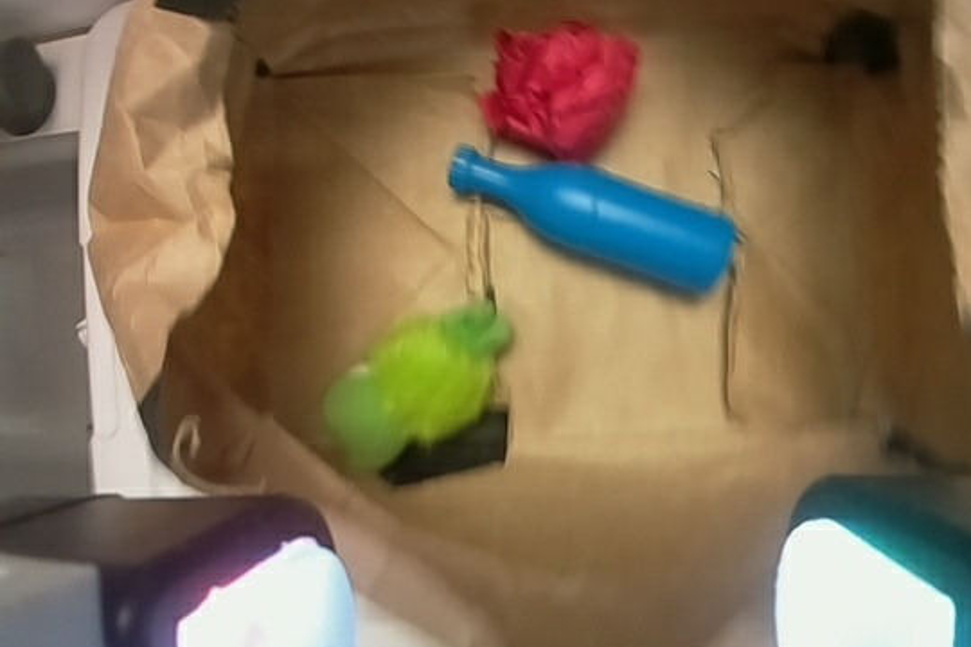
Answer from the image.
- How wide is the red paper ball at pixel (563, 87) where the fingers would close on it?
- 5.0 centimetres
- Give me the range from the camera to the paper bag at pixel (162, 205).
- 13.9 centimetres
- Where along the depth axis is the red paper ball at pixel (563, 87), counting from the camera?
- 20.9 centimetres
